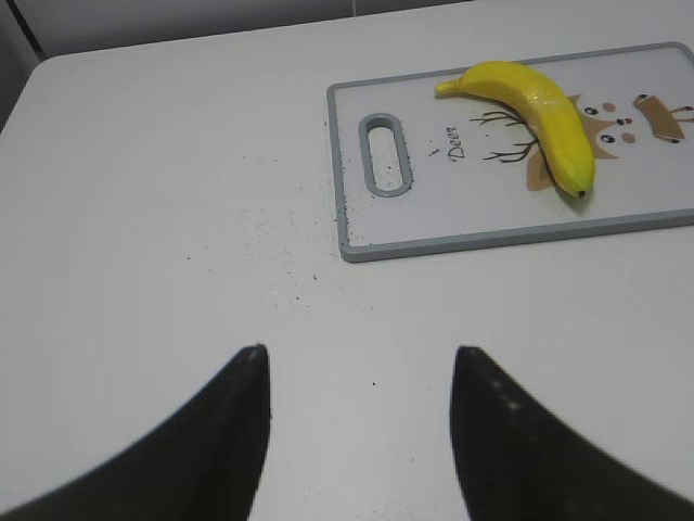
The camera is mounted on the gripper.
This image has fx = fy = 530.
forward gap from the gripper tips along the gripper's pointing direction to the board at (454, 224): 0.31 m
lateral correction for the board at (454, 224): right
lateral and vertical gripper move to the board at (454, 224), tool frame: right: 0.08 m / down: 0.06 m
